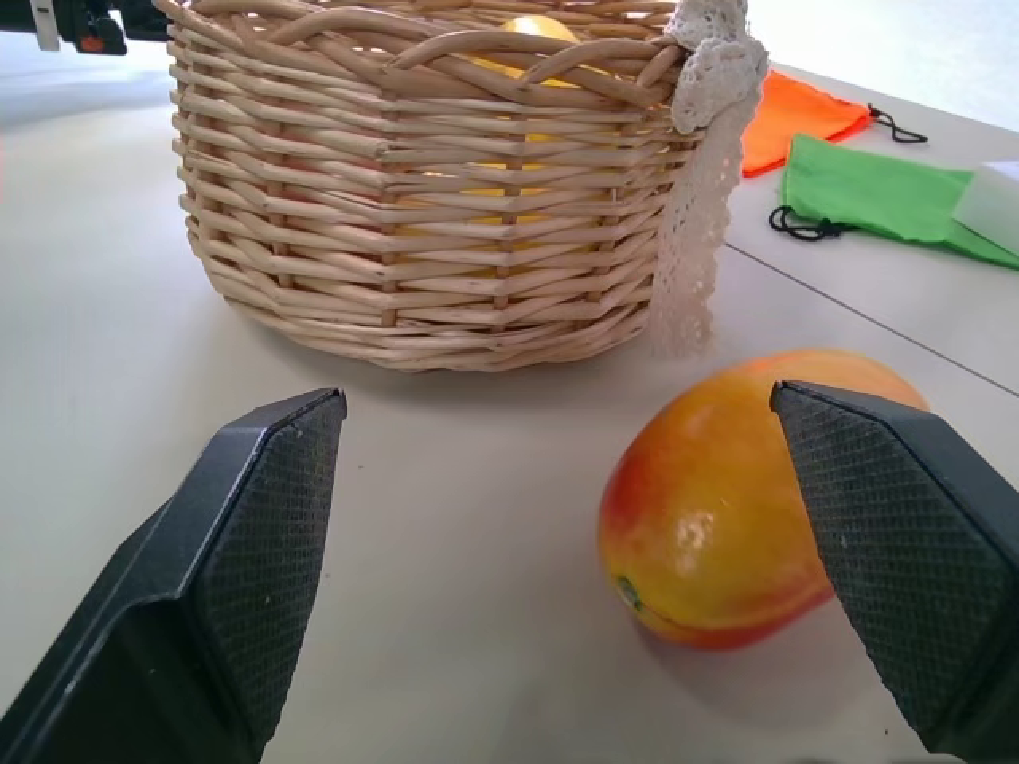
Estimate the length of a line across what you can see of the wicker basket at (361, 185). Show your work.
Actual span ≈ 15.4 cm
Edge pixels: (187, 185), (671, 185)
Span in pixels = 671 - 187 = 484 px
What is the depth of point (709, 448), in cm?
14.1
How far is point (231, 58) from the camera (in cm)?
16.7
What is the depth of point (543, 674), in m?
0.14
